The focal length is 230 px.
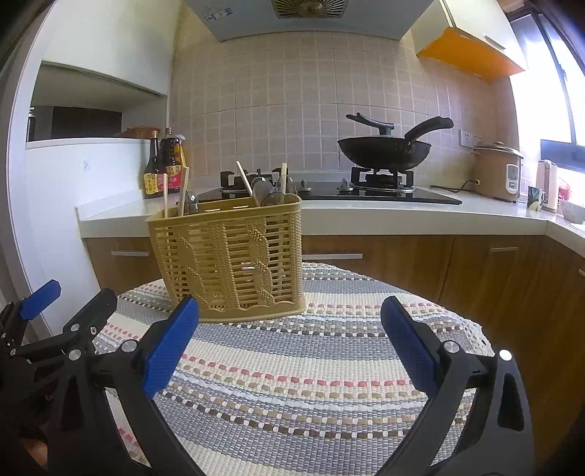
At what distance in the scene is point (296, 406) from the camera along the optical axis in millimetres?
159

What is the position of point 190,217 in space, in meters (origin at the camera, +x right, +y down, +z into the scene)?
(-0.108, -0.023, 0.225)

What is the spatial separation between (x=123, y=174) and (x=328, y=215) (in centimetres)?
76.3

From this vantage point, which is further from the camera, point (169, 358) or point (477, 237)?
point (477, 237)

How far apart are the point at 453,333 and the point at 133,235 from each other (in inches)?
24.76

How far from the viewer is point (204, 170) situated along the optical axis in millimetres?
971

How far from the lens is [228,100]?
0.859m

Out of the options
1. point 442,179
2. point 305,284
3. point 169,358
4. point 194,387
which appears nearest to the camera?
point 169,358

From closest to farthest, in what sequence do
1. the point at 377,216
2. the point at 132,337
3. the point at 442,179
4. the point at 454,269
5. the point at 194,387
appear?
1. the point at 194,387
2. the point at 132,337
3. the point at 377,216
4. the point at 454,269
5. the point at 442,179

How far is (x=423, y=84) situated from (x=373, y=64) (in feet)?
0.867

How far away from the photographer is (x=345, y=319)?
269 millimetres

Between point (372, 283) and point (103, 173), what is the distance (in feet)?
2.775

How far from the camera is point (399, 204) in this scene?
1.384 ft

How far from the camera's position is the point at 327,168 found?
938 millimetres

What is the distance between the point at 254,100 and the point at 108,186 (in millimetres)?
700

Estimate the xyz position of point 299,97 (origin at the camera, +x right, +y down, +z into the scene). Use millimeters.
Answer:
(35, -613, 844)

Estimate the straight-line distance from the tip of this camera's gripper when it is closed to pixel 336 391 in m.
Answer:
0.121

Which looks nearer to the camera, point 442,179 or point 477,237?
point 477,237

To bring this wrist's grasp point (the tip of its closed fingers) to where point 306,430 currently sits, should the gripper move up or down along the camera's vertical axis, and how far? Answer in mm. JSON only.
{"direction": "down", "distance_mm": 121}

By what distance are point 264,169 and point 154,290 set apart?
742 mm

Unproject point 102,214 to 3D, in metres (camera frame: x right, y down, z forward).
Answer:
(-0.581, -0.076, 0.511)

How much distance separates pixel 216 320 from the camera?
27.3 cm

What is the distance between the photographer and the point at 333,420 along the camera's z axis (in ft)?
0.466

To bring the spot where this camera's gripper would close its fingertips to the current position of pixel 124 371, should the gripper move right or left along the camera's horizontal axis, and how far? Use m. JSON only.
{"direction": "left", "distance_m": 0.056}

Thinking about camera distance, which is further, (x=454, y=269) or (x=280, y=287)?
(x=454, y=269)

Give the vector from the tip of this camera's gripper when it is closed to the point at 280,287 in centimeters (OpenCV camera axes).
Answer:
(-1.4, 2.4, 14.3)

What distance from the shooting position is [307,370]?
7.84 inches
